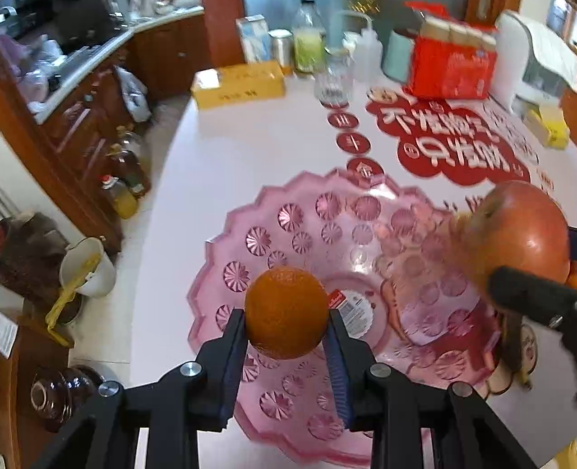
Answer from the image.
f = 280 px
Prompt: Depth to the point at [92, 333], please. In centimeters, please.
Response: 95.9 centimeters

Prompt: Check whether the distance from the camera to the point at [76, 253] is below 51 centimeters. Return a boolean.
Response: false

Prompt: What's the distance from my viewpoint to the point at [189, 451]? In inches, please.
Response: 1.7 inches

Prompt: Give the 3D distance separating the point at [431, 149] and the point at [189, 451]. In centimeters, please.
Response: 50.2 centimeters

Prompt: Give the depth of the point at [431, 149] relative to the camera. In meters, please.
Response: 0.419 meters

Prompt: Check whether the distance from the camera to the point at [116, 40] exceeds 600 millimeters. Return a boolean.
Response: true

